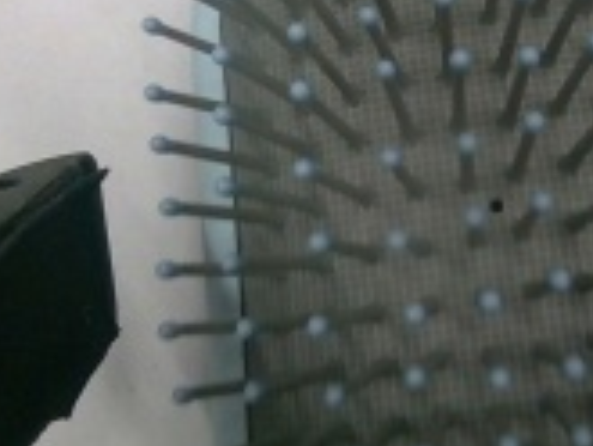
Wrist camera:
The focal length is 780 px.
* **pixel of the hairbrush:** <483, 145>
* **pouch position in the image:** no pouch in this image
